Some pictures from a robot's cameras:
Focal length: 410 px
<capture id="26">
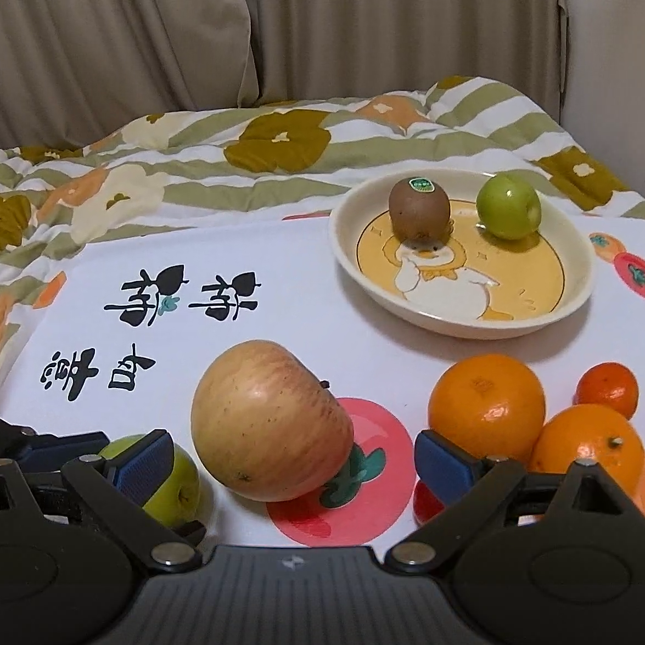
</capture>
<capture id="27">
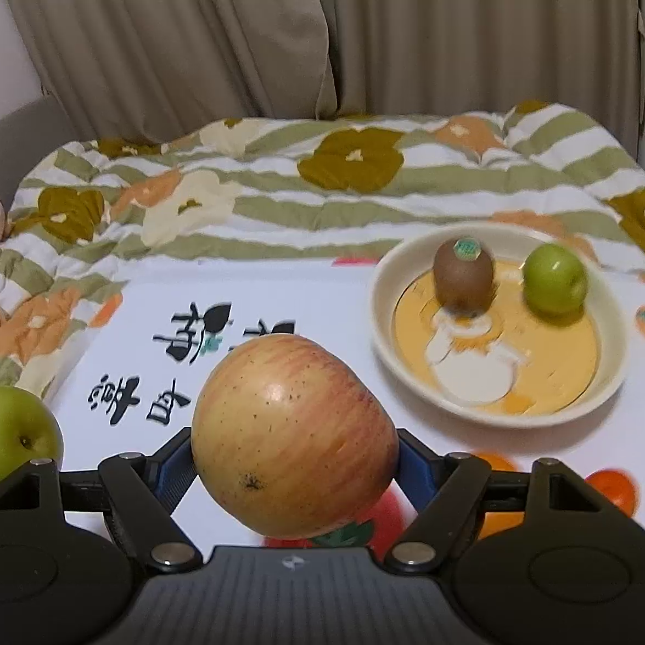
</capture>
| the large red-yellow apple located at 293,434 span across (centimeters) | 6 |
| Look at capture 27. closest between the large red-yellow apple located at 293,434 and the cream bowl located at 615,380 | large red-yellow apple |
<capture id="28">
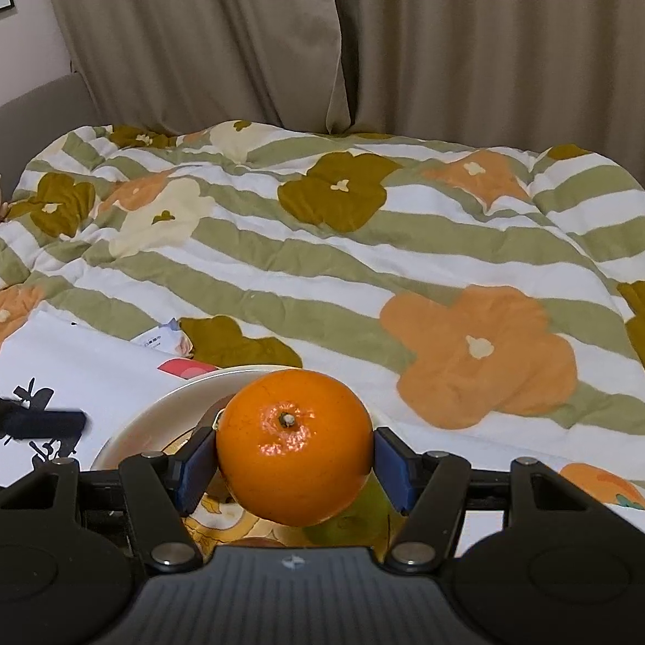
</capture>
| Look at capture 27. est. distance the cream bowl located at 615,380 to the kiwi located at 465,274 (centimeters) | 13 |
